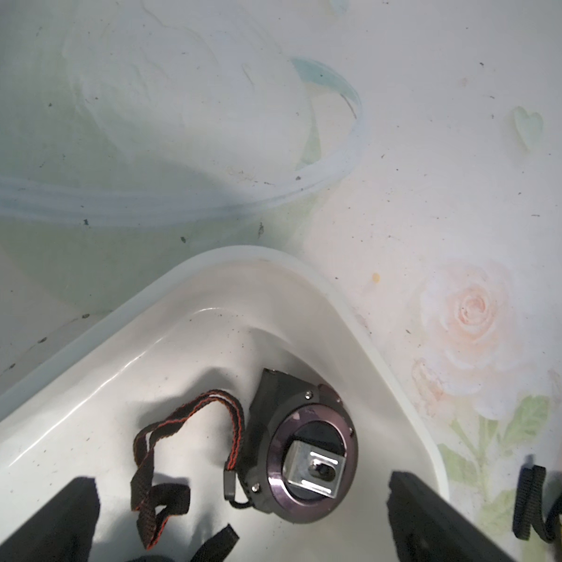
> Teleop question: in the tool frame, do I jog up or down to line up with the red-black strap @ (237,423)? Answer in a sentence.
For pointing at the red-black strap @ (237,423), the required vertical shift in the tool frame is down.
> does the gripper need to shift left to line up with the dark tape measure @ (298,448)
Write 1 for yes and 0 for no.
0
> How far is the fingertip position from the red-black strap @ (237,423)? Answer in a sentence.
Measured from the fingertips, the red-black strap @ (237,423) is 6.5cm away.
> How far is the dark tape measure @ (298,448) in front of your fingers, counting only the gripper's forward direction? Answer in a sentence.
The approach-axis offset between the TCP and the dark tape measure @ (298,448) is 4.2cm.
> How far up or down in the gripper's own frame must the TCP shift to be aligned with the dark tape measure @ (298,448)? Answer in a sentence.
In the gripper's frame, the vertical correction needed to align with the dark tape measure @ (298,448) is 3.9cm down.
